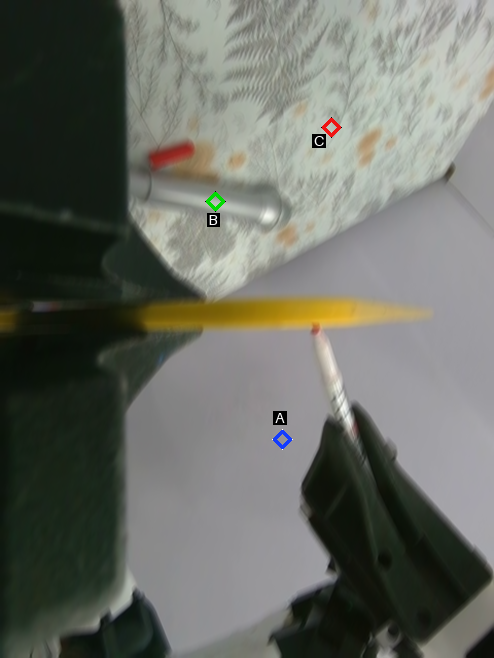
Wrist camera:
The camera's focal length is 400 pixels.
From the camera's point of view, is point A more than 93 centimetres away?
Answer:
No
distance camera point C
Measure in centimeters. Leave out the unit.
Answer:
46.1
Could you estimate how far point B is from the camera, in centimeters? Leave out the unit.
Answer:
41.7
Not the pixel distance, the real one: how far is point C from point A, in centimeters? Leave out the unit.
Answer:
50.5
